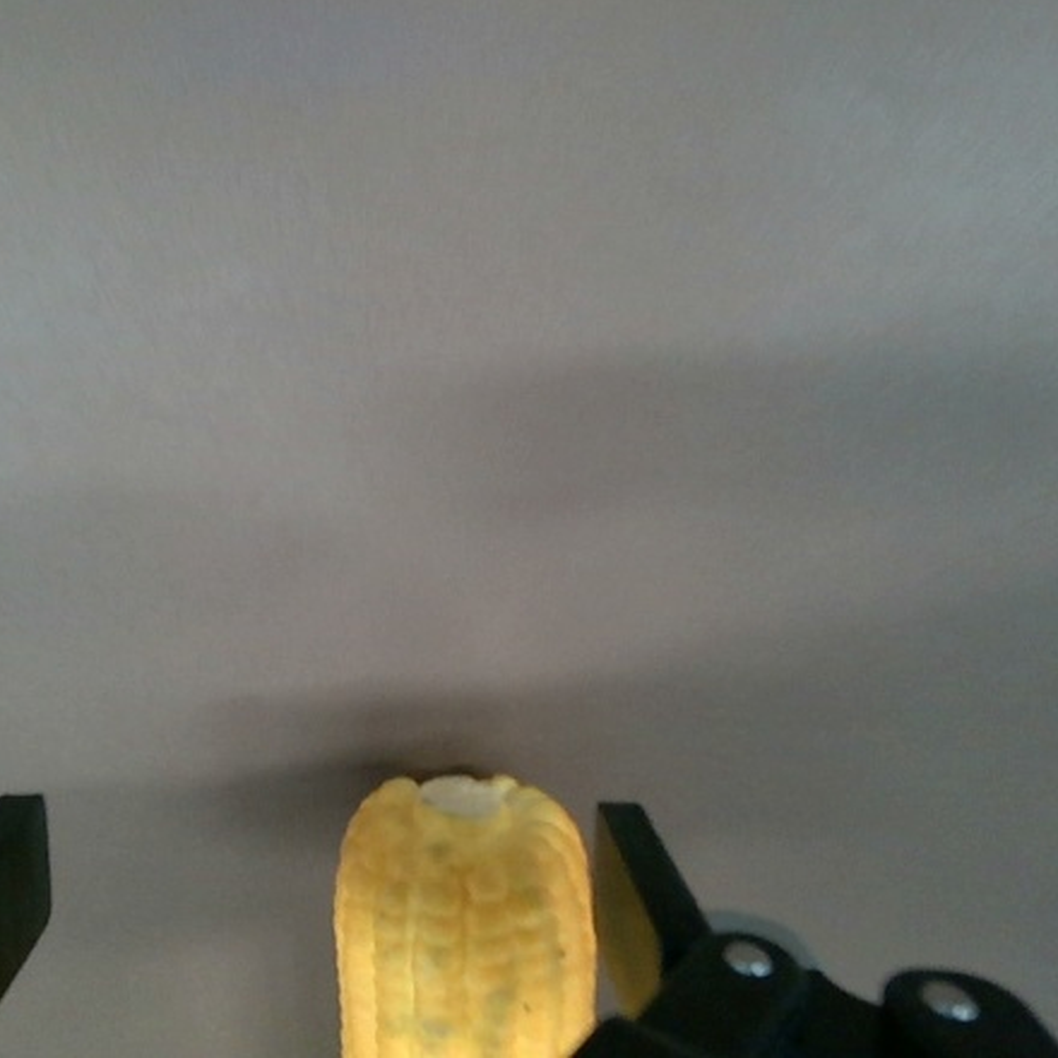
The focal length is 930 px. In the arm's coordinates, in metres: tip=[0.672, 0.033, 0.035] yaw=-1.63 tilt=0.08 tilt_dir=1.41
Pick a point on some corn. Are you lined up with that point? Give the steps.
Corn: pixel (467, 960)
Going straight down, the gripper lands at: (354, 738)
Gap right in the picture ≈ 0.023 m
Gap up in the picture ≈ -0.024 m
Picture right, in the arm's axes = (cos(yaw), sin(yaw)) = (cos(-1.63), sin(-1.63)) = (-0.059, -0.998)
Picture up, in the arm's axes = (-sin(yaw), cos(yaw)) = (0.998, -0.059)
Move = gap right * picture right + gap up * picture up = 0.023 * (-0.059, -0.998) + (-0.024) * (0.998, -0.059) = (-0.025, -0.022) m
New position = tip + move = (0.672, 0.033) + (-0.025, -0.022) = (0.647, 0.011) m
Distance to move = sqrt((-0.025)^2 + (-0.022)^2) = 0.033 m
Lined up (within 0.02 m)? 0.033 >= 0.02, so no
